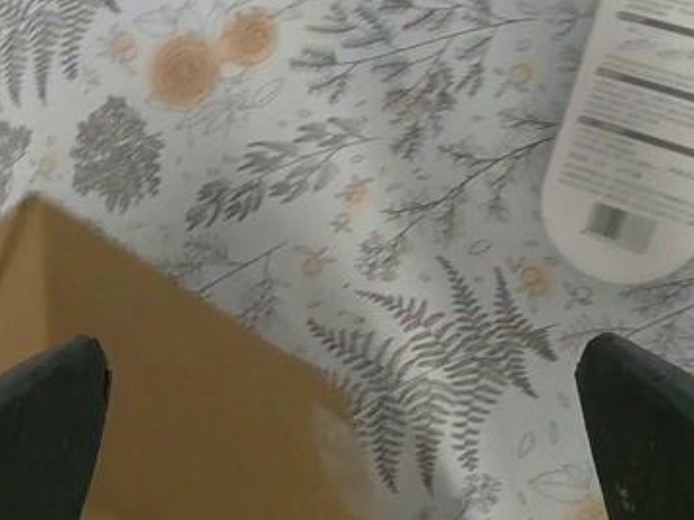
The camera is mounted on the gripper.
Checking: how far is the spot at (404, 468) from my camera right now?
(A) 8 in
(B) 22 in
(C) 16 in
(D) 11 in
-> C
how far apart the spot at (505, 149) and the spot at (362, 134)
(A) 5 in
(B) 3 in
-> B
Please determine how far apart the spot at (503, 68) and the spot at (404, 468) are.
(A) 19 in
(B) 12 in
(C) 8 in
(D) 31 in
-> C
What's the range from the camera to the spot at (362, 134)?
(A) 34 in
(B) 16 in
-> B
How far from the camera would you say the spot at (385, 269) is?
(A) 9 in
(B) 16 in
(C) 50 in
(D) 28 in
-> B
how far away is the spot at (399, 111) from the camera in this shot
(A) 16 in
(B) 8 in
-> A
